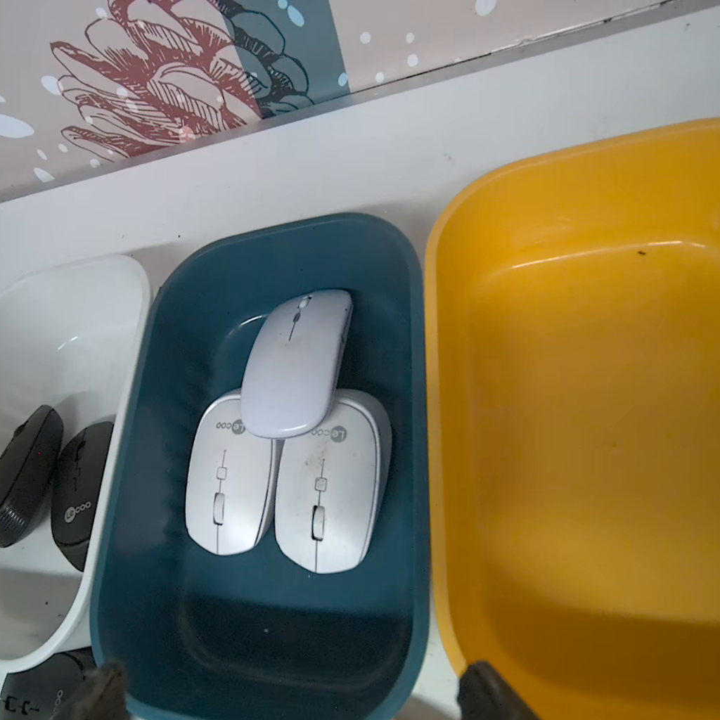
### To shift the view from the white mouse located at [332, 467] toward the black mouse located at [37, 690], should the camera pan right or left?
left

### If the black mouse located at [37, 690] and the white mouse located at [332, 467] traded places in a tray, with the white mouse located at [332, 467] moving to where the black mouse located at [37, 690] is, which way in the image would the white mouse located at [332, 467] move, left or right?
left

